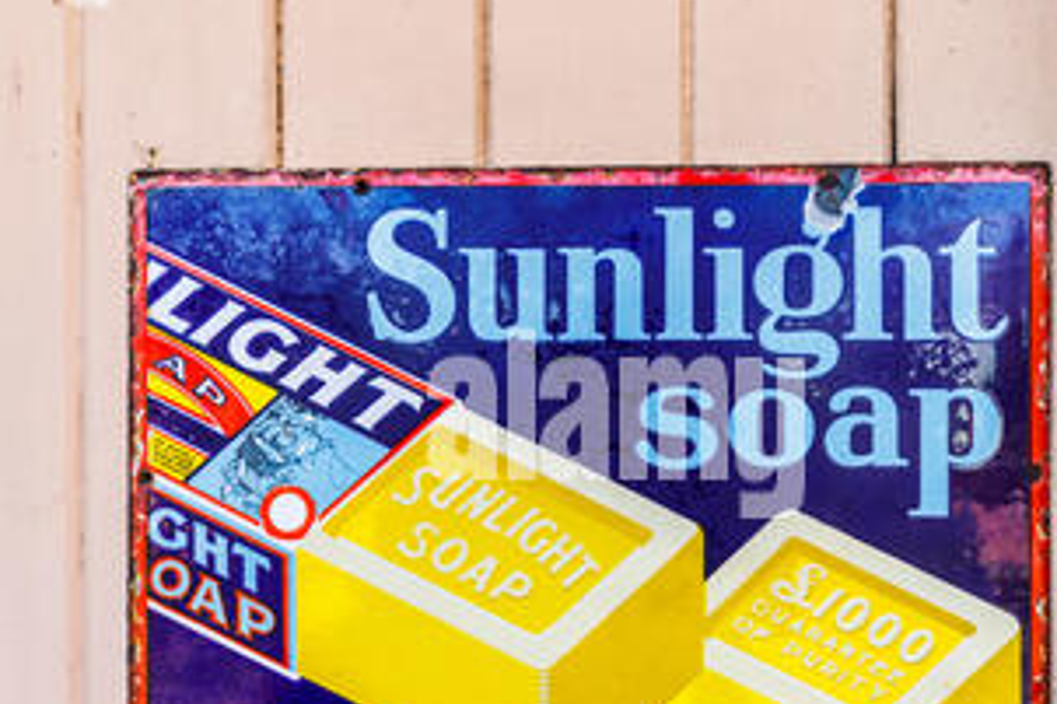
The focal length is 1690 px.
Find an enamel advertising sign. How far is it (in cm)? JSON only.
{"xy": [593, 474], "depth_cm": 80.4}
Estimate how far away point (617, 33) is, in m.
0.806
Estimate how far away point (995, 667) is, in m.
0.804
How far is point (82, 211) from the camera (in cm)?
81.1
